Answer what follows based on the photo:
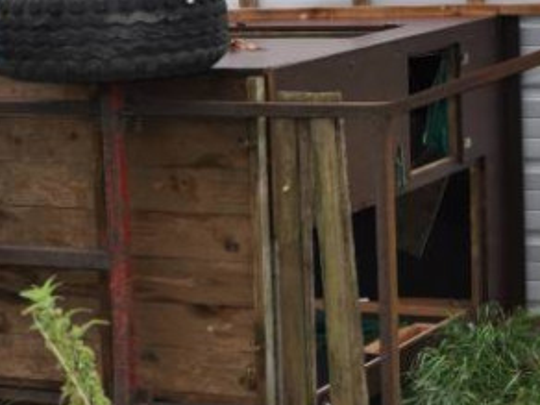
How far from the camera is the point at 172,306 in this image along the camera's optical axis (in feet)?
20.6

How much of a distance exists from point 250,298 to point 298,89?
71 cm

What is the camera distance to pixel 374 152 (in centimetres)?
681

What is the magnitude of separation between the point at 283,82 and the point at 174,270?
0.72 metres

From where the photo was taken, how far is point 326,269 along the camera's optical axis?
234 inches

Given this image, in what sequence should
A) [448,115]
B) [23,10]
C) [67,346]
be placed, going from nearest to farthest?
[67,346] → [23,10] → [448,115]

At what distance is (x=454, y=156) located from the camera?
7.58 meters

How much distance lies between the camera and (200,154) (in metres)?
6.13

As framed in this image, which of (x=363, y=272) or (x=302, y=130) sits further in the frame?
(x=363, y=272)

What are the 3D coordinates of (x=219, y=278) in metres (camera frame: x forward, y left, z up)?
(6.16, 0.16, -0.25)

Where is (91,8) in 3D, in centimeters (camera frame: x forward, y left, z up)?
(580, 54, 59)

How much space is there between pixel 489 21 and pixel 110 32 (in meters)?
2.69

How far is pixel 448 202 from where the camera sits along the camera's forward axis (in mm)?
8432

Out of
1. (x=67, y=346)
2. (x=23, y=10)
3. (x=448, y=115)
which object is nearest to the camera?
(x=67, y=346)

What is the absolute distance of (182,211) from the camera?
6.19 m

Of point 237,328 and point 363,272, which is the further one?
point 363,272

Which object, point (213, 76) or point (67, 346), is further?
point (213, 76)

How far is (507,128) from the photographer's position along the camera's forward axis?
8.26 meters

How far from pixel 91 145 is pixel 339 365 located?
111cm

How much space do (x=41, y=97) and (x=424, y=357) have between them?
1734 millimetres

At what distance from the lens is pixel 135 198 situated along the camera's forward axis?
6.26 metres

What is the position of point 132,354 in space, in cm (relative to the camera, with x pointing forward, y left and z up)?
(617, 45, -49)

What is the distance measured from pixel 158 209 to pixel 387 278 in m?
0.85
